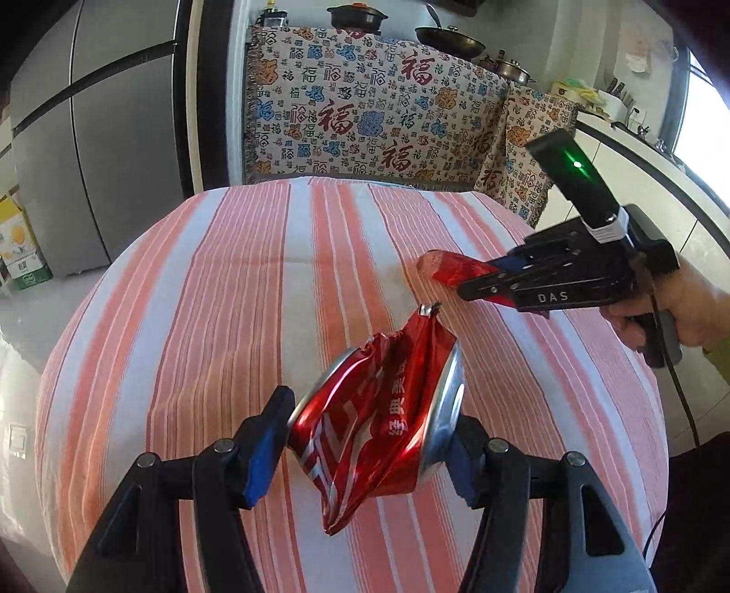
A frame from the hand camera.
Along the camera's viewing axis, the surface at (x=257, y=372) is 16.4 centimeters out.
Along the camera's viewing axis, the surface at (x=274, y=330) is 18.9 centimeters out.
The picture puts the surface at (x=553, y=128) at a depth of 64.8 centimeters.
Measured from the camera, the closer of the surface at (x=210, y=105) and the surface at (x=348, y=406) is the surface at (x=348, y=406).
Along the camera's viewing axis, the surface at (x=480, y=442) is 7.6 centimeters out.
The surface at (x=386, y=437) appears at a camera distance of 8.6 centimeters.
